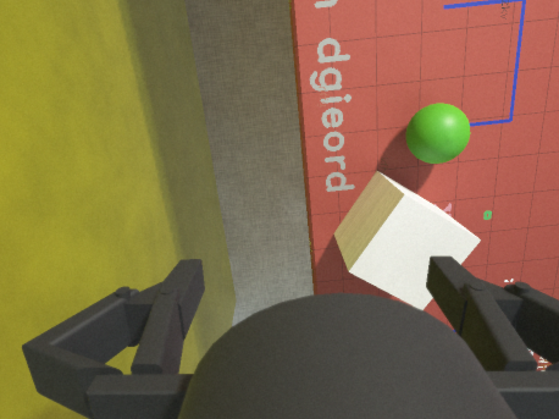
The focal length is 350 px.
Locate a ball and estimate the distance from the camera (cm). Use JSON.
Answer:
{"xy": [437, 133], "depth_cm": 21.5}

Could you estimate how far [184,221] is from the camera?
596 millimetres

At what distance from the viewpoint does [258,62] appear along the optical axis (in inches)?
31.47

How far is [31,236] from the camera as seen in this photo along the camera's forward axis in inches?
9.51

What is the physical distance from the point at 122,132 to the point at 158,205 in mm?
119

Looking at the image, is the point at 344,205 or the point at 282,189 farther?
the point at 282,189

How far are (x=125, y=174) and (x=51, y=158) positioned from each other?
0.395 feet

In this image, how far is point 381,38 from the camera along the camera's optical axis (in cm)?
23.1

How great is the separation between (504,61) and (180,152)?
49.6 centimetres

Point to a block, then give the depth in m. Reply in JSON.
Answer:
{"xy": [398, 240], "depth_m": 0.215}

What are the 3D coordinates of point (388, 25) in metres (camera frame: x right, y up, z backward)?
(0.072, 0.122, -0.228)

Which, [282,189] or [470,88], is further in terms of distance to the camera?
[282,189]

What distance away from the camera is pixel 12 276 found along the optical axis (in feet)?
0.731

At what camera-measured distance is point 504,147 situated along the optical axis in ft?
0.842

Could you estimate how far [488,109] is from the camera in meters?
0.247

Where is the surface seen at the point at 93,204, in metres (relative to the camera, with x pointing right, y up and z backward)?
(-0.170, 0.005, -0.322)

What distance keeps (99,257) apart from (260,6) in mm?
667

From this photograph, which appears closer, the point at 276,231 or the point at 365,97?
the point at 365,97

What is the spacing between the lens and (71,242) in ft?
0.934
